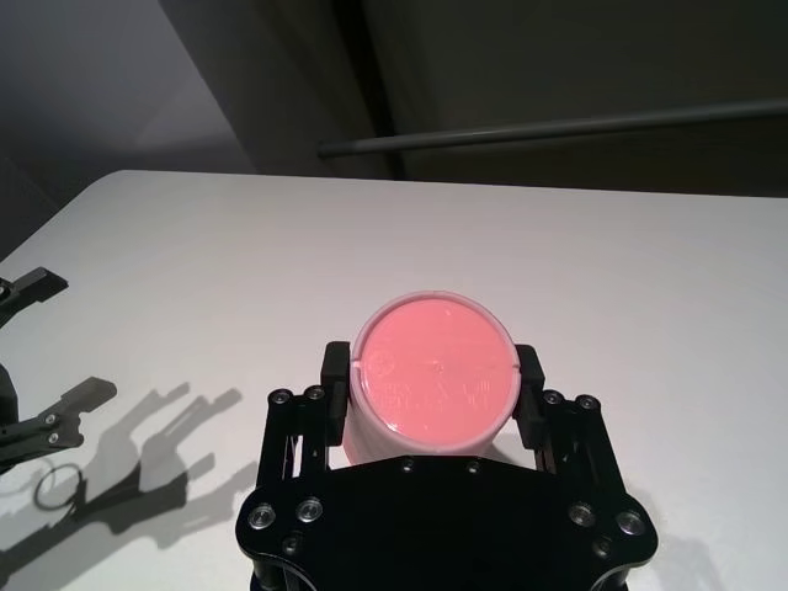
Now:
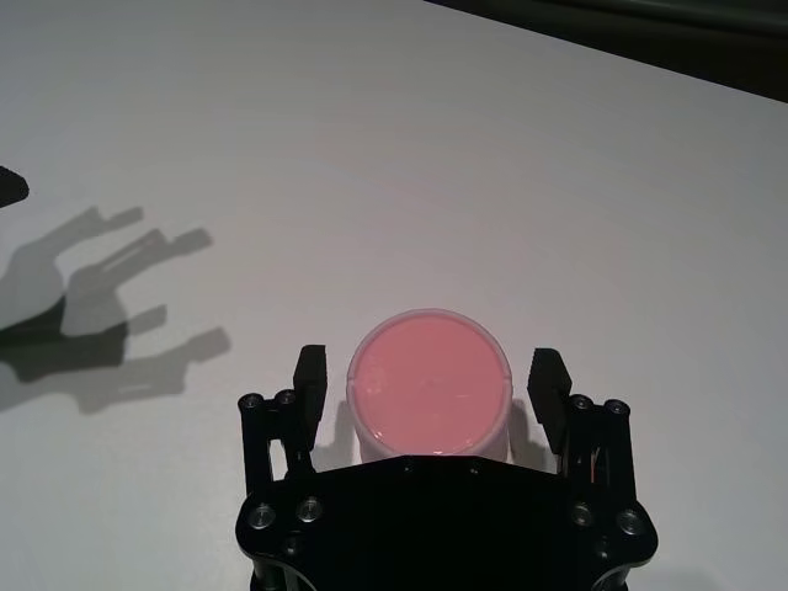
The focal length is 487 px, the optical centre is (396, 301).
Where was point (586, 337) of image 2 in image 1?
hidden
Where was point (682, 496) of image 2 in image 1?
hidden
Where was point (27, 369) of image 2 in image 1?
[117, 524]
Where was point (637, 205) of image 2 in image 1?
[552, 296]
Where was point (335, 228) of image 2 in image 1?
hidden
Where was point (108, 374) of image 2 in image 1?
[176, 514]
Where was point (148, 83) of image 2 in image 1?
[184, 288]
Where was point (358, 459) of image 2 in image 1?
hidden
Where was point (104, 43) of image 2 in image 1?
[150, 267]
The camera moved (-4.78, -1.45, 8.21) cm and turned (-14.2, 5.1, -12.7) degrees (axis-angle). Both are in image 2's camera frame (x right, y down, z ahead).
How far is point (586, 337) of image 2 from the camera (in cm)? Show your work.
Match in image 1: hidden, so can't triangulate
Estimated depth ≈ 24.6 cm
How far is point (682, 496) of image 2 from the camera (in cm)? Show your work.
Match in image 1: hidden, so can't triangulate
Estimated depth ≈ 20.9 cm
